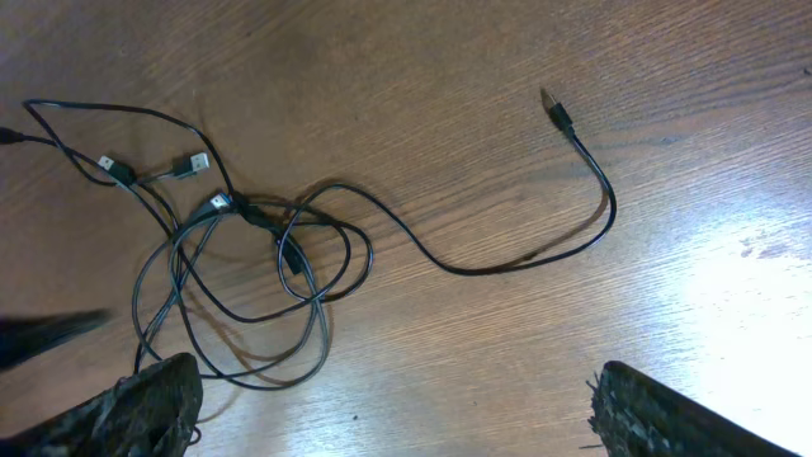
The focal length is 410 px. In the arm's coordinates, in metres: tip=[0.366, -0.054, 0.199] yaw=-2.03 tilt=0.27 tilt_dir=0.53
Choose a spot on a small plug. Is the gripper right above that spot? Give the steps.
Small plug: pixel (119, 170)
Spot straight below the gripper: (471, 197)
Gap right in the picture ≈ -0.300 m
Gap up in the picture ≈ 0.008 m
Picture right, in the arm's axes = (cos(yaw), sin(yaw)) = (cos(-2.03), sin(-2.03)) = (-0.443, -0.896)
Picture up, in the arm's axes = (-sin(yaw), cos(yaw)) = (0.896, -0.443)
Move = gap right × picture right + gap up × picture up = -0.300 × (-0.443, -0.896) + 0.008 × (0.896, -0.443) = (0.140, 0.265) m
New position = tip + move = (0.366, -0.054) + (0.140, 0.265) = (0.506, 0.211) m
Distance to move = √(0.140² + 0.265²) = 0.300 m
Lined up (within 0.02 m)? 0.300 ≥ 0.02, so no
